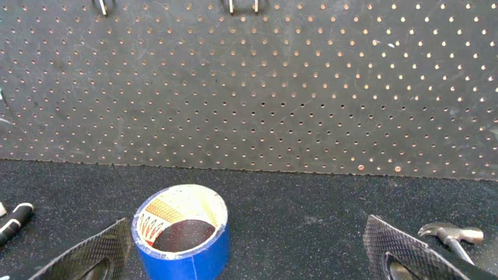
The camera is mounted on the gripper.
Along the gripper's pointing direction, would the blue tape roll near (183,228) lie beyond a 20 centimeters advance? No.
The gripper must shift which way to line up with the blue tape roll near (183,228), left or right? Left.
